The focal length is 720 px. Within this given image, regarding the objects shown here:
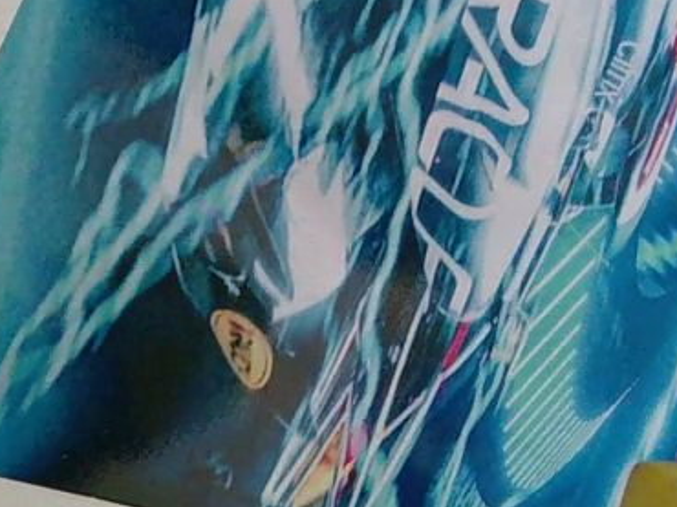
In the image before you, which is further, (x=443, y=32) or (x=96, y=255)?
(x=443, y=32)

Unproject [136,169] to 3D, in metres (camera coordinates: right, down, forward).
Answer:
(-0.029, -0.012, 0.101)

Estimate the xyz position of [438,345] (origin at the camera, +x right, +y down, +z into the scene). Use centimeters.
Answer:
(1.8, 1.7, 14.0)

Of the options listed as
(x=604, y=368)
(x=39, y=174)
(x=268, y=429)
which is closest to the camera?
(x=39, y=174)

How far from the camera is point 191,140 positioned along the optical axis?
0.105m

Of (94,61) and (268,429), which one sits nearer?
(94,61)

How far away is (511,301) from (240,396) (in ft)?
0.203

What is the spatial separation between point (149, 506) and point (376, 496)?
0.148 ft

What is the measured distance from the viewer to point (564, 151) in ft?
0.499

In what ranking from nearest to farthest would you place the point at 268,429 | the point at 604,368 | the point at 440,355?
the point at 268,429 < the point at 440,355 < the point at 604,368

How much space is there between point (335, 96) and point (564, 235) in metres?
0.064

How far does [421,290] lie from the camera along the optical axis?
0.135 m

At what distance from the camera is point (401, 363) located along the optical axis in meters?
0.135

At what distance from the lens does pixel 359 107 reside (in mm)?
121

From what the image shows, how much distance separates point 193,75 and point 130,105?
1.1 centimetres

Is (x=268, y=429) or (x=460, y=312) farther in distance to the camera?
(x=460, y=312)

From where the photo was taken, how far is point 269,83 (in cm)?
11.1

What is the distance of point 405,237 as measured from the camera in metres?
0.131

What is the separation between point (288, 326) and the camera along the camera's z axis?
120mm

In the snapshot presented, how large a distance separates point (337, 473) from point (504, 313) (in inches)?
1.84

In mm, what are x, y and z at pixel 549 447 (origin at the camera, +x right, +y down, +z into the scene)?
(45, 42, 163)

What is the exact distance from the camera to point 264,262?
0.115 metres

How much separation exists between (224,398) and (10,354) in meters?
0.035
